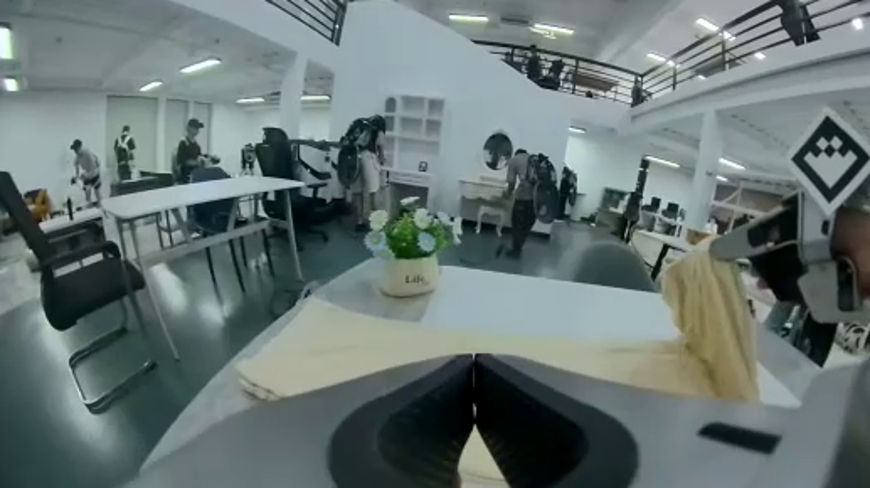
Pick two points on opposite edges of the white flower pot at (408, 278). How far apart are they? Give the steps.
True span ≈ 11.1 cm
Opposite edges: (384, 275), (438, 275)
Span in pixels = 438 - 384 = 54 px
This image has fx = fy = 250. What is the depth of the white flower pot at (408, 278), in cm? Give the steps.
Depth = focal length * true span / span in pixels = 250 * 11.1 / 54 = 51.4 cm
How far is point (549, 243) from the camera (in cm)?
388.8
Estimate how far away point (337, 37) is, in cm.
358.9
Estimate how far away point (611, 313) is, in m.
0.532
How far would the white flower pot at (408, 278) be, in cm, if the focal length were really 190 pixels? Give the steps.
Depth = focal length * true span / span in pixels = 190 * 11.1 / 54 = 39.1 cm
